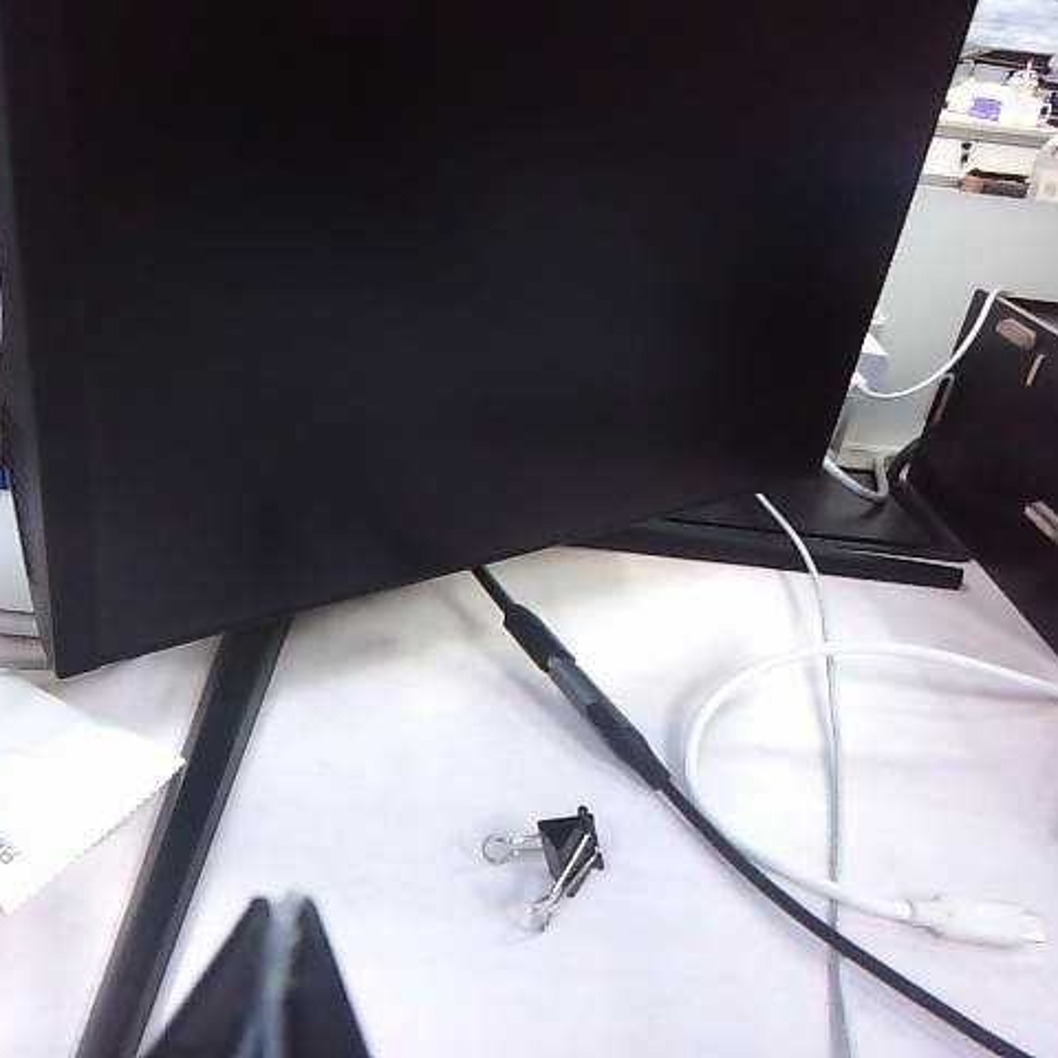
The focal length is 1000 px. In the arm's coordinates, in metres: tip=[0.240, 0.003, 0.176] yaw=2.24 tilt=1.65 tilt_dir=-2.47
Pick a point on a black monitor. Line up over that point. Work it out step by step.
Black monitor: pixel (393, 292)
Going straight down, the gripper lands: below the image
Offset right in the image ≈ 0.010 m
Offset up in the image ≈ 0.230 m
Image right, in the arm's axes = (cos(yaw), sin(yaw)) = (cos(2.24), sin(2.24)) = (-0.620, 0.784)
Image up, in the arm's axes = (-sin(yaw), cos(yaw)) = (-0.784, -0.620)
Move = offset right × image right + offset up × image up = 0.010 × (-0.620, 0.784) + 0.230 × (-0.784, -0.620) = (-0.187, -0.135) m
Target = tip + move = (0.240, 0.003) + (-0.187, -0.135) = (0.053, -0.132) m
Distance to move = √((-0.187)² + (-0.135)²) = 0.231 m
Already lined up (within 0.02 m)? 0.231 ≥ 0.02, so no
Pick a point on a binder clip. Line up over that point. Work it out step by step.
Binder clip: pixel (565, 838)
Going straight down, the gripper lands: below the image
Offset right in the image ≈ 0.077 m
Offset up in the image ≈ 0.165 m
Image right, in the arm's axes = (cos(yaw), sin(yaw)) = (cos(2.24), sin(2.24)) = (-0.620, 0.784)
Image up, in the arm's axes = (-sin(yaw), cos(yaw)) = (-0.784, -0.620)
Move = offset right × image right + offset up × image up = 0.077 × (-0.620, 0.784) + 0.165 × (-0.784, -0.620) = (-0.177, -0.042) m
Target = tip + move = (0.240, 0.003) + (-0.177, -0.042) = (0.063, -0.039) m
Distance to move = √((-0.177)² + (-0.042)²) = 0.182 m
Already lined up (within 0.02 m)? 0.182 ≥ 0.02, so no
